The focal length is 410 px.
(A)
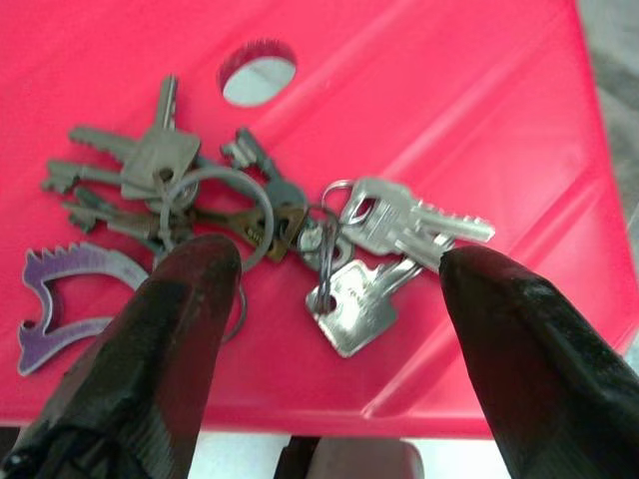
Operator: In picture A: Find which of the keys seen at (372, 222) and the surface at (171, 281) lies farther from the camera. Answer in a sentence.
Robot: Of the keys seen at (372, 222) and the surface at (171, 281), the one with the larger depth is the keys seen at (372, 222).
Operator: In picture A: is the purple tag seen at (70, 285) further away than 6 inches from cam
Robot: nope
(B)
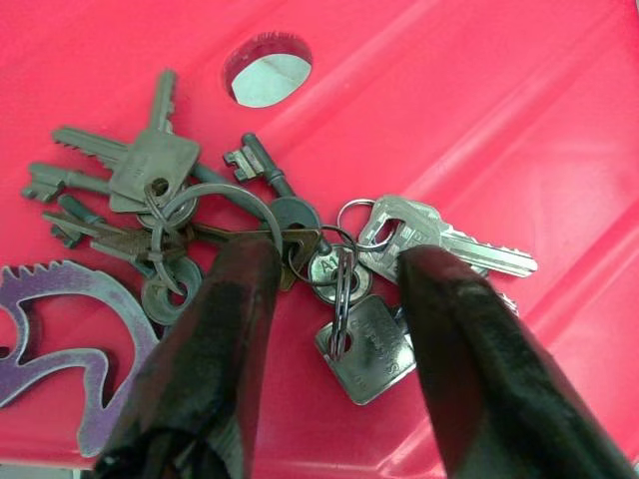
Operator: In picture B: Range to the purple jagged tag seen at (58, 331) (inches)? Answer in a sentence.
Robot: From the look of it, the purple jagged tag seen at (58, 331) is 4 inches from the camera.
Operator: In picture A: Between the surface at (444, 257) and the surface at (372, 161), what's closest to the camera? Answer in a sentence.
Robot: Comparing the surface at (444, 257) and the surface at (372, 161), the smaller distance from the camera belongs to the surface at (444, 257).
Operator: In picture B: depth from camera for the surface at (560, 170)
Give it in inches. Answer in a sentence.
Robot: Seen from the camera, the surface at (560, 170) lies at a depth of 5 inches.
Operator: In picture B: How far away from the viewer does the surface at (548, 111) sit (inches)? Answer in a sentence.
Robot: The distance between the lens and the surface at (548, 111) is 5 inches.
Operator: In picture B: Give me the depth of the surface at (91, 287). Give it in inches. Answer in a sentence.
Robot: The surface at (91, 287) is at a depth of 4 inches.
